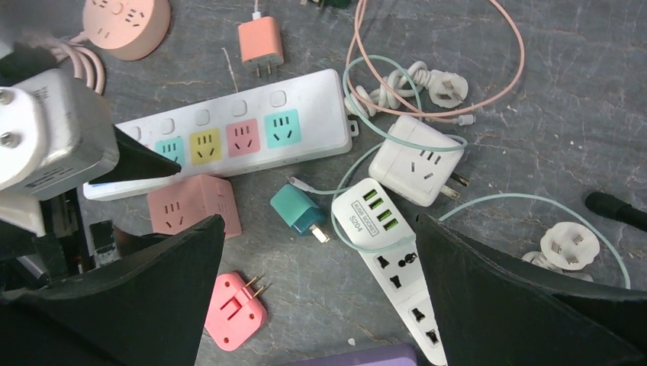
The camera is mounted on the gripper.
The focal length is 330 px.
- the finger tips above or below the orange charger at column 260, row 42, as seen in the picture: Below
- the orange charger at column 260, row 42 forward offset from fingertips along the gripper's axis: 245 mm
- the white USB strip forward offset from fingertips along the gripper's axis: 56 mm
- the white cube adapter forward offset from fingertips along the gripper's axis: 96 mm
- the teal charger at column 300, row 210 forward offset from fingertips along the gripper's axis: 86 mm
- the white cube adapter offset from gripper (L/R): Right: 77 mm
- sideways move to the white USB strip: Right: 55 mm
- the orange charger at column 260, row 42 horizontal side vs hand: Left
